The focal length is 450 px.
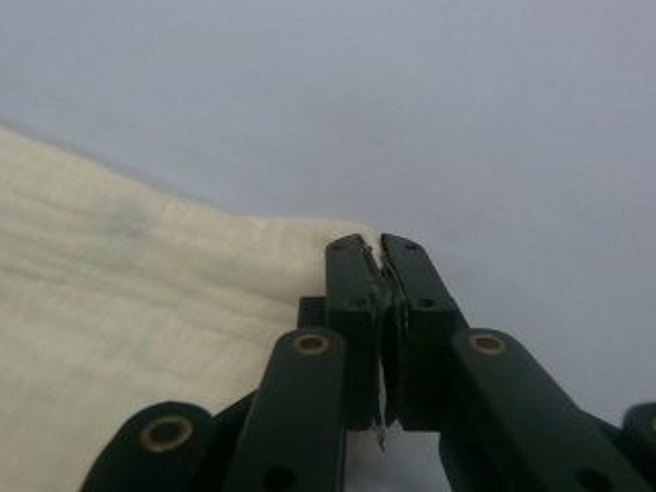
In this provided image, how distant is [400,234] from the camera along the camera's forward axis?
111 mm

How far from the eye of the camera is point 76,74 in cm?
16.4

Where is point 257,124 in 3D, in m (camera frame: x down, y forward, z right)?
(-0.042, 0.153, -0.024)

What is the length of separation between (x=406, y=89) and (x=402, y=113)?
0.040 ft

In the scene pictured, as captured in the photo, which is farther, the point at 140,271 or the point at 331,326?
the point at 140,271

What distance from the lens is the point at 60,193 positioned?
0.118 metres

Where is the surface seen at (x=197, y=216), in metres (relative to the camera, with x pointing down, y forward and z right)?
(-0.007, 0.112, -0.032)

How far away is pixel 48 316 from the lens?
0.309 feet

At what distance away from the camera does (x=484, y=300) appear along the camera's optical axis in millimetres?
99

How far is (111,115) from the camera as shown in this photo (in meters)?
0.155

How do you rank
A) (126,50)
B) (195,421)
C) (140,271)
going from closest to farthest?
1. (195,421)
2. (140,271)
3. (126,50)

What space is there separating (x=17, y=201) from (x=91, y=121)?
4.8cm

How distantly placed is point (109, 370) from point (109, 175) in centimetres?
6.1

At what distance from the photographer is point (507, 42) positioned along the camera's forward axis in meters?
0.172

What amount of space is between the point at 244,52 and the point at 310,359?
5.46 inches

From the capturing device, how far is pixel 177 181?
5.59 inches

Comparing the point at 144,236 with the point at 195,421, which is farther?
the point at 144,236

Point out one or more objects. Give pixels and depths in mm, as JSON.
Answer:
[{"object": "cream folded towel", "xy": [74, 339], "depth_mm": 92}]
